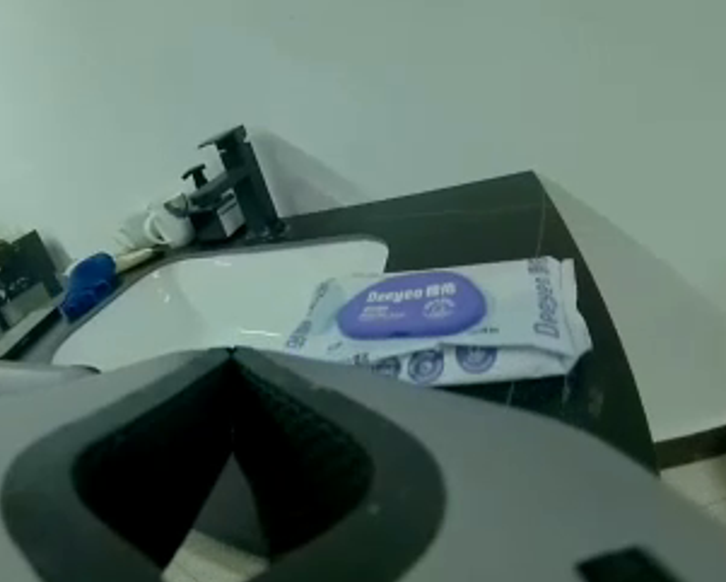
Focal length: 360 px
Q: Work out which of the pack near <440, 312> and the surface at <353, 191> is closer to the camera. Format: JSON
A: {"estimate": "pack near <440, 312>"}
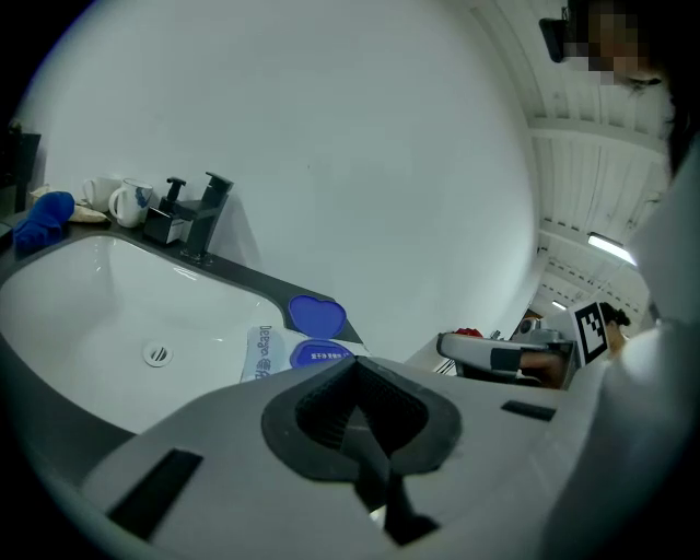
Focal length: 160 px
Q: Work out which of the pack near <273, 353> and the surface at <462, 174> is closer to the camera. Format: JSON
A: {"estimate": "pack near <273, 353>"}
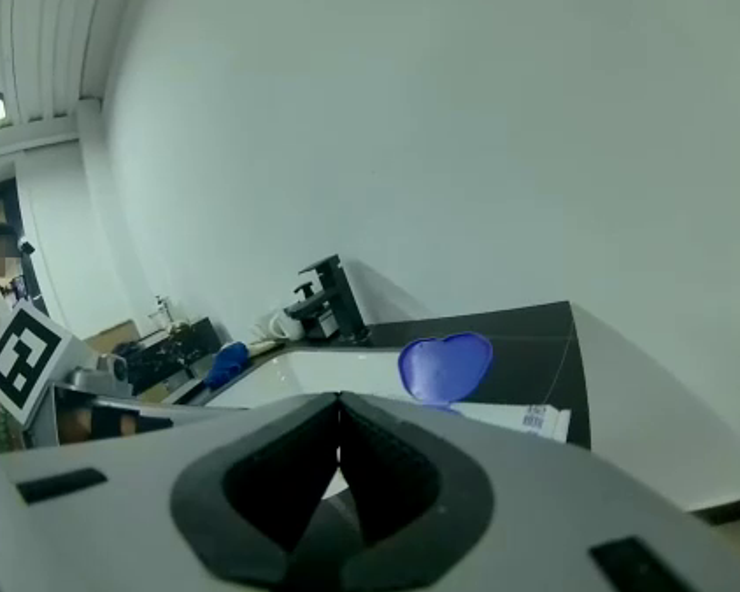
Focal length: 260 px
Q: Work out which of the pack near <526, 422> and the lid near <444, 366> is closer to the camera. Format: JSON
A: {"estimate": "pack"}
